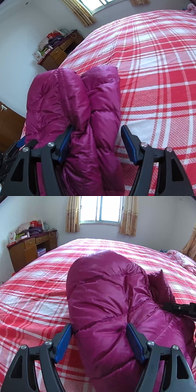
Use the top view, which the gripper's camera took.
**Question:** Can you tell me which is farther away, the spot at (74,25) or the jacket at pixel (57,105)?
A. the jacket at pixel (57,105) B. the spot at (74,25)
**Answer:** B.

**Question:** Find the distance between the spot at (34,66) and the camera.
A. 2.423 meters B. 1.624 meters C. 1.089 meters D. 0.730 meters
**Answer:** B.

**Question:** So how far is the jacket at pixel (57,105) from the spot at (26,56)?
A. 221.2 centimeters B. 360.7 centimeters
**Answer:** A.

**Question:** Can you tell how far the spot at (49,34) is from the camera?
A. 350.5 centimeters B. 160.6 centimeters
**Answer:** B.

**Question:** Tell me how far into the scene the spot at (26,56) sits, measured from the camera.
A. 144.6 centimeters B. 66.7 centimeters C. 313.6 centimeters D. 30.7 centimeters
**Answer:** A.

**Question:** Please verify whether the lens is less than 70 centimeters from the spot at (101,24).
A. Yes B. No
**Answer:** B.

